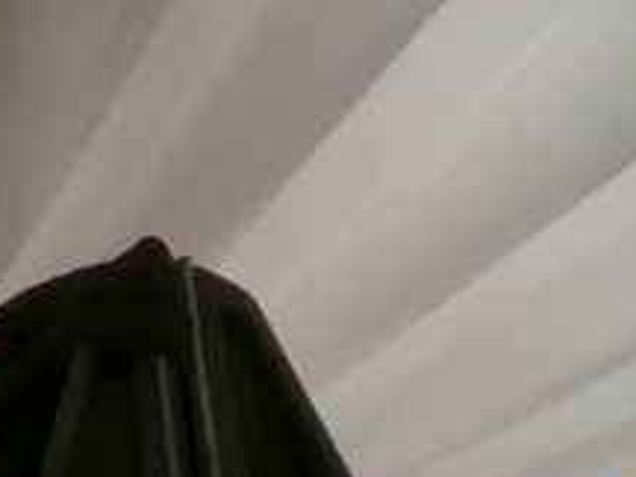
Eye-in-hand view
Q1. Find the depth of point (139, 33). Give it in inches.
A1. 23.6 in

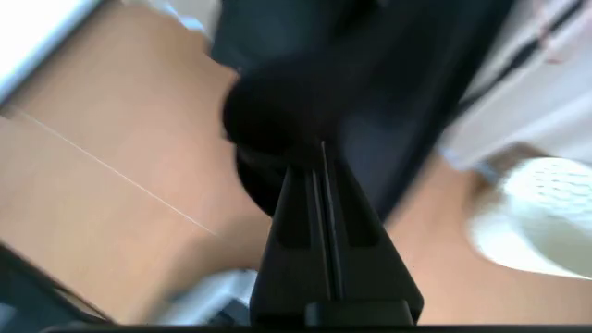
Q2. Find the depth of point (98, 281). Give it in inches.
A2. 47.9 in

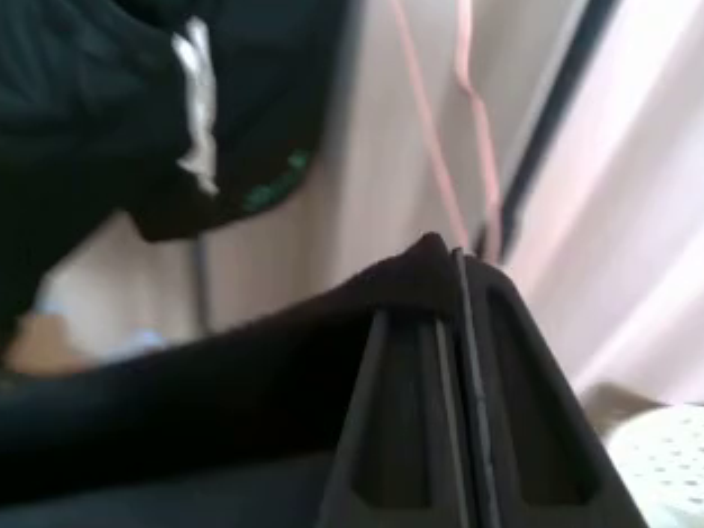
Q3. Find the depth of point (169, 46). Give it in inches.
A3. 21.6 in

